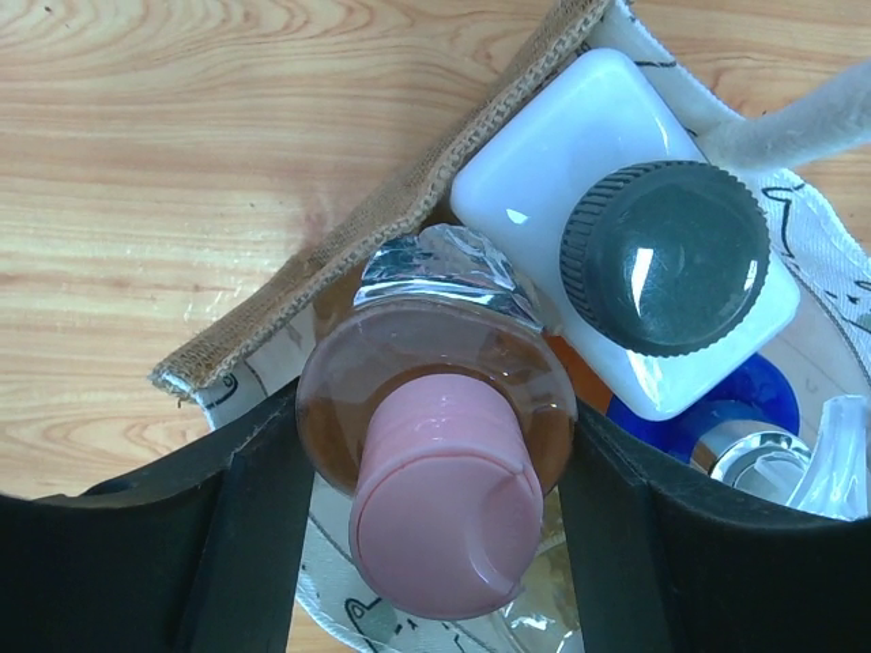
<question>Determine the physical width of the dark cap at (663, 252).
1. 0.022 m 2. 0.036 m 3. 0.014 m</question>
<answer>2</answer>
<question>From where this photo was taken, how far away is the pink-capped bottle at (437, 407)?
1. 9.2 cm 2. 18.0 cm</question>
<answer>1</answer>
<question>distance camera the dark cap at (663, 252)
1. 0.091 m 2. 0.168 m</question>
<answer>1</answer>
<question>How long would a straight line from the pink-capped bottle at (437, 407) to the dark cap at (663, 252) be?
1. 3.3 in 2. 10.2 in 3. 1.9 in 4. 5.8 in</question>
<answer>3</answer>
